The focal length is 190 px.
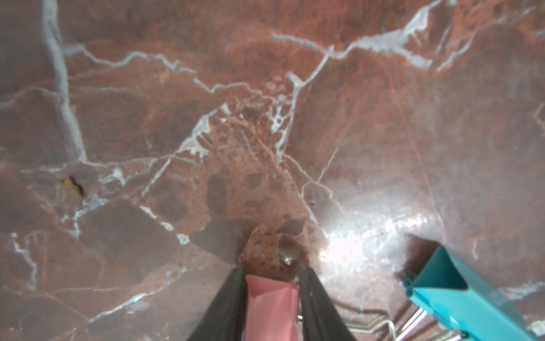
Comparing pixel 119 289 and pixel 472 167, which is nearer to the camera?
pixel 472 167

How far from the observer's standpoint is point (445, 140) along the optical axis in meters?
0.079

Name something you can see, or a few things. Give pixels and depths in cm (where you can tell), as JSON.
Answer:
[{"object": "pink clip", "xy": [270, 307]}, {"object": "table", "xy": [384, 117], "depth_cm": 7.7}, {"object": "teal clip", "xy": [449, 286], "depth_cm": 7.9}]

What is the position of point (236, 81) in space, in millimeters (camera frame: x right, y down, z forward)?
(-14, -33, 76)

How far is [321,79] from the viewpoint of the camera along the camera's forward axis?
7.5 cm

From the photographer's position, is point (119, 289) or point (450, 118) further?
point (119, 289)

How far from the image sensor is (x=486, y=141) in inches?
3.08

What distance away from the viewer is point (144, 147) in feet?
0.275

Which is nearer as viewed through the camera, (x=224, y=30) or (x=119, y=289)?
(x=224, y=30)

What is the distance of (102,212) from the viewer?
92 mm

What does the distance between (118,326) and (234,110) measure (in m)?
0.133

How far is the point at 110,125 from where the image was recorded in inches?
3.23

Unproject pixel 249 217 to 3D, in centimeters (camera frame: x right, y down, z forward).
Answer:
(-1.0, 2.1, 9.0)

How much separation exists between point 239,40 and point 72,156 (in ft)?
0.291

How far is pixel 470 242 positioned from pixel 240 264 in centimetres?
11.0

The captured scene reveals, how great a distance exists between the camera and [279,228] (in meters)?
0.091

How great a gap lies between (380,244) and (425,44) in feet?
0.261

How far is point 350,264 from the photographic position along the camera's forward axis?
9.4 centimetres
